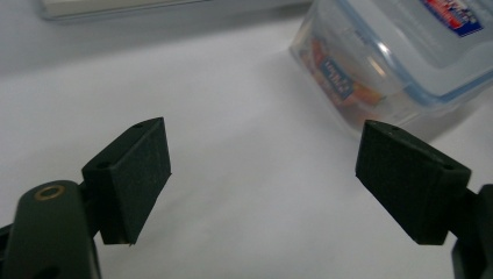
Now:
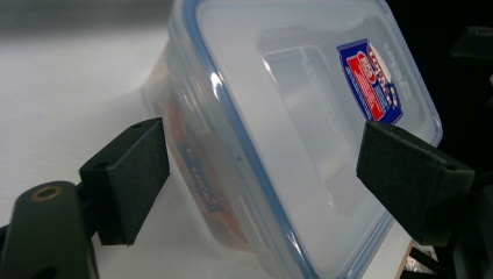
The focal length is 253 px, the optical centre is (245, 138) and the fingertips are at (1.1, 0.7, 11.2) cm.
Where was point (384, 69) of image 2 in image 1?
[459, 2]
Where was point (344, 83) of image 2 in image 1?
[420, 6]
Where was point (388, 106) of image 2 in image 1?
[466, 21]
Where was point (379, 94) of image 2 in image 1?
[455, 15]
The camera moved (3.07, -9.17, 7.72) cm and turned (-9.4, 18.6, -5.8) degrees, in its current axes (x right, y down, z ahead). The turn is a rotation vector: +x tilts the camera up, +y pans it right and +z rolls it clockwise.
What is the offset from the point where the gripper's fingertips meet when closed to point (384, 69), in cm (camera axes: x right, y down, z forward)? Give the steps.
Same point in image 1: (459, 2)
Lens distortion: small
Without the rotation = (459, 2) rotated by (9.4, -18.6, 5.8) degrees = (369, -6)
Shift in y = -6 − 69 = -75 px
Pixels from centre = -6 − 138 = -144 px
Depth = (focal length × move down − pixels from centre × move ahead) ÷ shift = (253 × (-9.17) − (-144) × 7.72) ÷ (-75) = (-2320.01 − (-1111.68)) ÷ (-75) = -1208.33 ÷ (-75) = 16.1 cm
Right of the camera = (x − centre x) × depth ÷ focal length = (384 − 245) × 16.1 ÷ 253 = 8.8 cm
Down from the camera = (y − centre y) × depth ÷ focal length = (69 − 138) × 16.1 ÷ 253 = -4.4 cm
From the fingertips = (right, down, depth) − fingertips = (8.8, -4.4, 16.1) − (1.1, 0.7, 11.2) = (7.7, -5.1, 4.9) cm
Between the fingers? no
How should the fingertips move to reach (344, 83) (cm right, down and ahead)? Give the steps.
Same point in image 1: (420, 6)
Lens distortion: small
Without the rotation = (420, 6) rotated by (9.4, -18.6, 5.8) degrees = (340, -11)
Shift in y = -11 − 83 = -94 px
Pixels from centre = -11 − 138 = -149 px
Depth = (focal length × move down − pixels from centre × move ahead) ÷ shift = (253 × (-9.17) − (-149) × 7.72) ÷ (-94) = (-2320.01 − (-1150.28)) ÷ (-94) = -1169.73 ÷ (-94) = 12.4 cm
Right of the camera = (x − centre x) × depth ÷ focal length = (344 − 245) × 12.4 ÷ 253 = 4.9 cm
Down from the camera = (y − centre y) × depth ÷ focal length = (83 − 138) × 12.4 ÷ 253 = -2.7 cm
From the fingertips = (right, down, depth) − fingertips = (4.9, -2.7, 12.4) − (1.1, 0.7, 11.2) = (3.8, -3.4, 1.2) cm
Between the fingers? no
